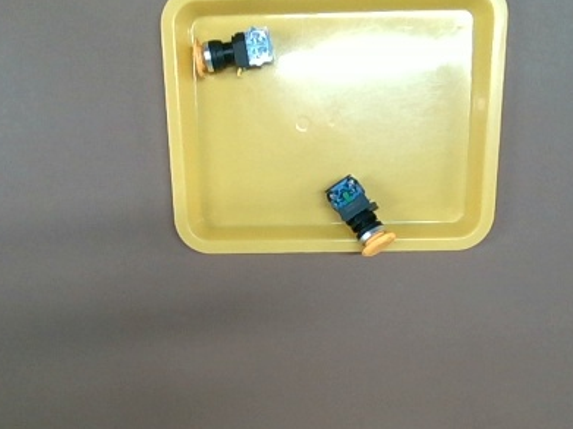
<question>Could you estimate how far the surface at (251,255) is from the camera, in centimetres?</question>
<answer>The surface at (251,255) sits about 62.8 cm away.</answer>
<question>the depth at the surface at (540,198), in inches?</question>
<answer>23.8 in, roughly.</answer>
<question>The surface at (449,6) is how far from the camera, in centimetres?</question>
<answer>It's 57.5 cm away.</answer>
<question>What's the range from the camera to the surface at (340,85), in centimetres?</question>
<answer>Somewhere near 59.7 cm.</answer>
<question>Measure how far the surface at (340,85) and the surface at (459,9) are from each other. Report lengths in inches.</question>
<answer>Close to 5.4 in.</answer>
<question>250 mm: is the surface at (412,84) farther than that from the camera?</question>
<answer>Yes</answer>
